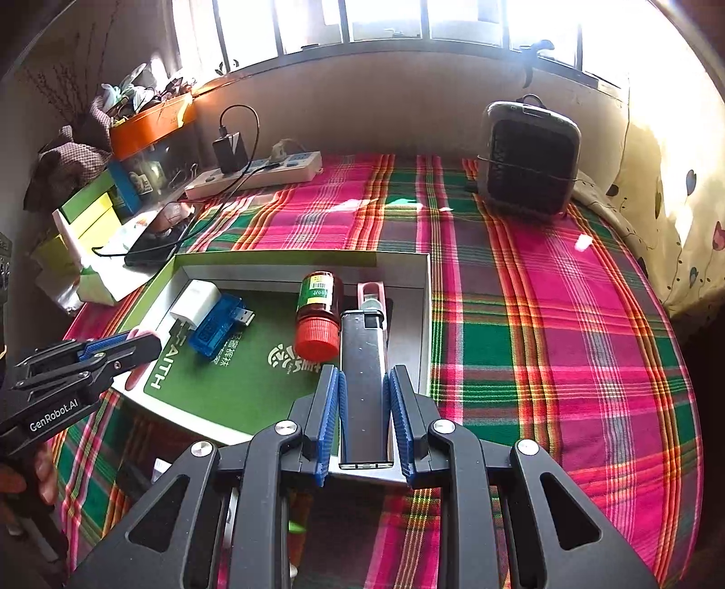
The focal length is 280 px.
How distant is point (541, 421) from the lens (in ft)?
0.443

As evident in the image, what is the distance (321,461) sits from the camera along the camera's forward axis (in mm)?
70

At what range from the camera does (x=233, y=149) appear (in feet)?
1.235

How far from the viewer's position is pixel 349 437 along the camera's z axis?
0.102 meters

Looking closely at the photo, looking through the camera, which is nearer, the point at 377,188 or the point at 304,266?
the point at 304,266

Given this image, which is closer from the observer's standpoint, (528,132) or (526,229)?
(528,132)

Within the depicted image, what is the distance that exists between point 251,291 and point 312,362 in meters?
0.095

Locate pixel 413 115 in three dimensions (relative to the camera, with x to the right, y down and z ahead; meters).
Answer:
(0.091, -0.329, 0.400)

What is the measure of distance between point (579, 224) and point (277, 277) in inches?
14.63

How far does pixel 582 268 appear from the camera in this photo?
21.8 cm

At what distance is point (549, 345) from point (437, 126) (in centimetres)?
41.2

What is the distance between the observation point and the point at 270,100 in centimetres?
42.9

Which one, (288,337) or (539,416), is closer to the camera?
(539,416)

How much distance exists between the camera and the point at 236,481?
6.4 centimetres

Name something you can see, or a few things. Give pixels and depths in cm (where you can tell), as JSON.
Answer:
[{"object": "pink clip", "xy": [370, 292]}, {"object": "small heater", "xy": [528, 159], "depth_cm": 22.7}, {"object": "blue USB tester", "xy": [216, 324], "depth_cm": 19.2}, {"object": "red-capped jar", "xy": [318, 313], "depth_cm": 17.0}, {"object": "shallow green box", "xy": [426, 317]}, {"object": "black lighter", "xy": [364, 385], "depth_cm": 11.5}]

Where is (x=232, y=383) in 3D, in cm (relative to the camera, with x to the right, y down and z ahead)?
(-8.9, 5.5, 17.4)

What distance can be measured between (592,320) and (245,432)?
0.916ft

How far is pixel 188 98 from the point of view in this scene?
40.7cm
